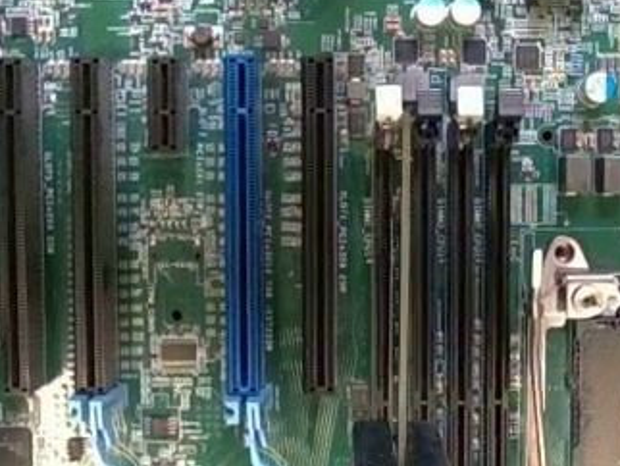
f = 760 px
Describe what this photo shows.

The photo looks down on a green computer motherboard with several long expansion slots on the left, one of them bright blue. Toward the right are black memory slots with white and dark latches at the top, and part of a metal bracket shows at the right edge. Two dark gripper fingers are visible at the bottom, on either side of a thin upright board.

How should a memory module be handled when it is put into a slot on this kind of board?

Hold it by its edges, line it up with the slot and press it straight down evenly without touching the contacts.

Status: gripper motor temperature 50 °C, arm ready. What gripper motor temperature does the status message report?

The gripper motor temperature is 50 °C.

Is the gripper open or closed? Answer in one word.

Closed

What's the z-distance of the ram at (x=409, y=299) from the camera? Tell me briefly.

Somewhere near 20.4 cm.

Straight-line distance, the board at (x=183, y=260) to the ram at (x=409, y=299)? Tell me briefly.

About 6.3 cm apart.

how far away is the board at (x=183, y=260) from the camera in this shot
Tell me briefly.

21.0 cm.

